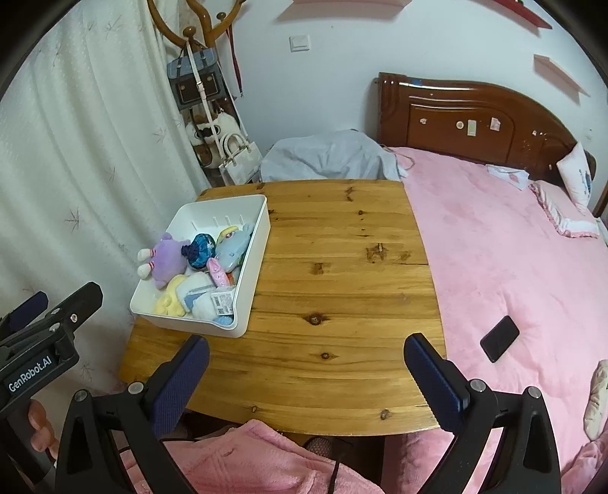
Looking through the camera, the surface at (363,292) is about 42.7 centimetres away.
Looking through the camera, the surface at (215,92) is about 64.8 centimetres away.
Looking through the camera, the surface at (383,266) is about 45.6 centimetres away.
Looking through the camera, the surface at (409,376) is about 32.3 centimetres away.
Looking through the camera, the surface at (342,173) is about 81.4 centimetres away.
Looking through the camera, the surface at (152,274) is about 41.2 centimetres away.
